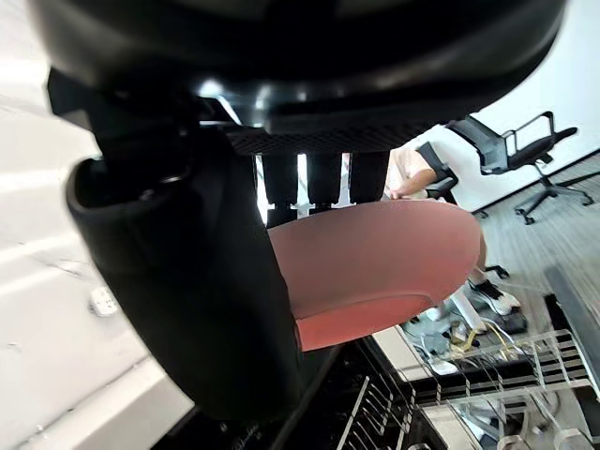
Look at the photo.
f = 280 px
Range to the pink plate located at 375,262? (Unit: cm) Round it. 9cm.
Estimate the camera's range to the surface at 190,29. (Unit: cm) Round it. 4cm.
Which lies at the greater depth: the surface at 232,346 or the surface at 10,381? The surface at 10,381.
